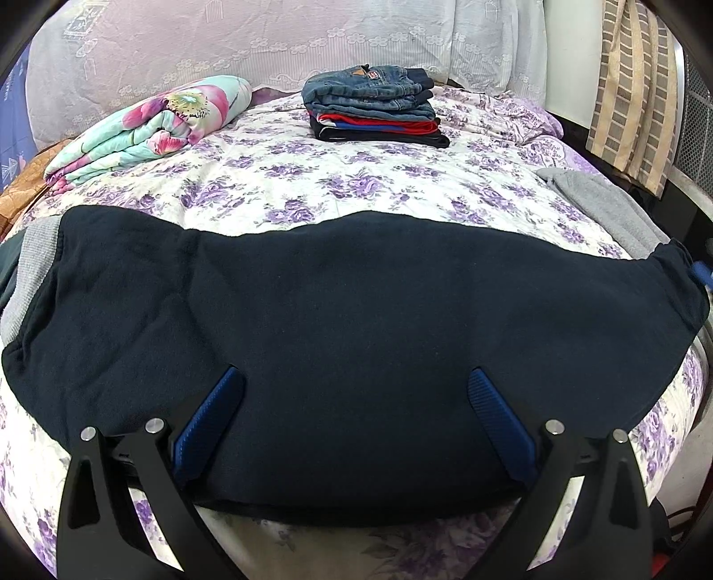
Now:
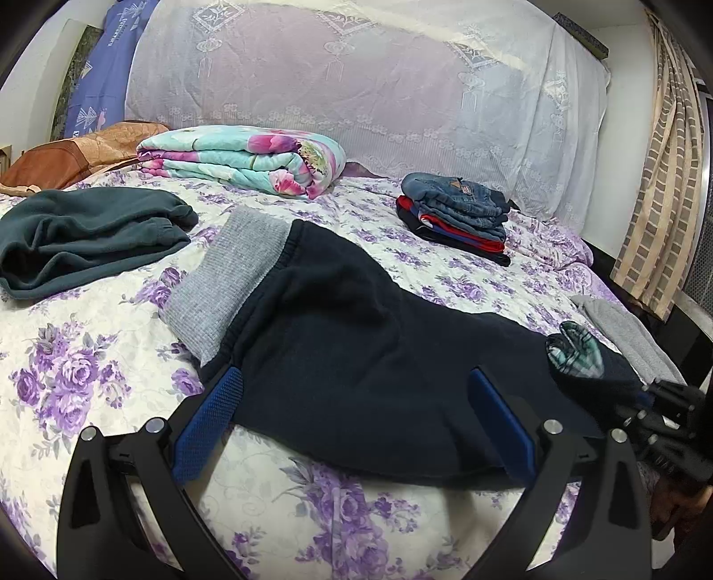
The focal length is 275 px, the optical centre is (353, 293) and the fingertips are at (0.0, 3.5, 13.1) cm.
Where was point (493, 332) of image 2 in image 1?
[334, 243]
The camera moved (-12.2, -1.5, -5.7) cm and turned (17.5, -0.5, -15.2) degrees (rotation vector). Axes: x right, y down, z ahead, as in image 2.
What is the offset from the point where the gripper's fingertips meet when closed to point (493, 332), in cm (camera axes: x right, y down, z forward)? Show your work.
In image 1: (334, 243)
Lens distortion: too large to triangulate
Depth by eye ≈ 20.2 cm
Right of the camera ≈ 11.4 cm
Down from the camera ≈ 3.2 cm
From the fingertips = (right, down, depth) - fingertips = (11.4, 3.2, 20.2) - (0.0, 3.5, 13.1) = (11.4, -0.3, 7.1) cm
Between the fingers? no
